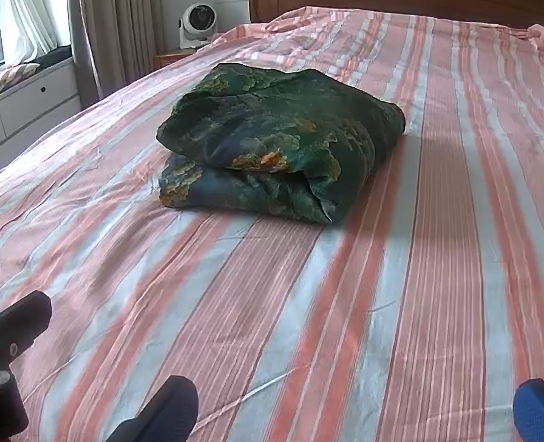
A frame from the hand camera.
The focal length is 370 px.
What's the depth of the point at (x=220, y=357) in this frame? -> 11.3 inches, roughly.
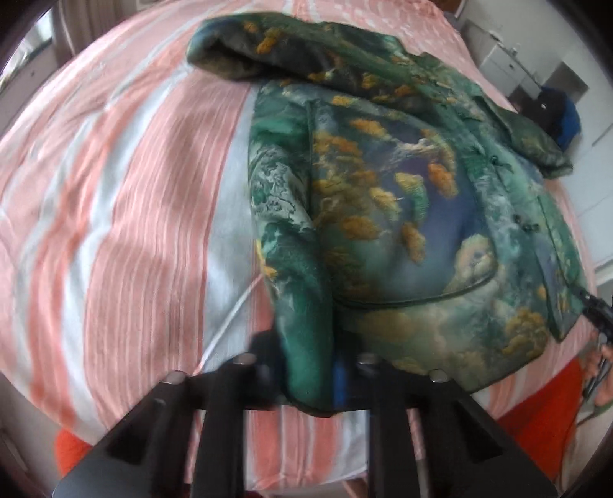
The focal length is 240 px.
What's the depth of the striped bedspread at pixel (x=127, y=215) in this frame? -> 4.6 inches, roughly.
